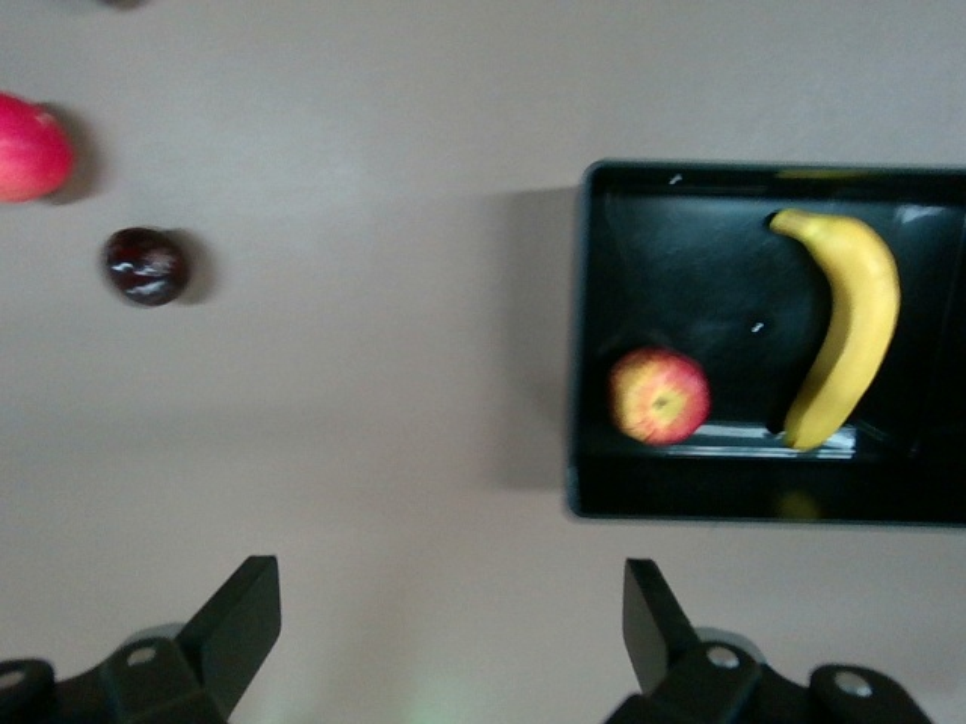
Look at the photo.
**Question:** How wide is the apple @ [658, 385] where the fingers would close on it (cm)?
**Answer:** 7.1 centimetres

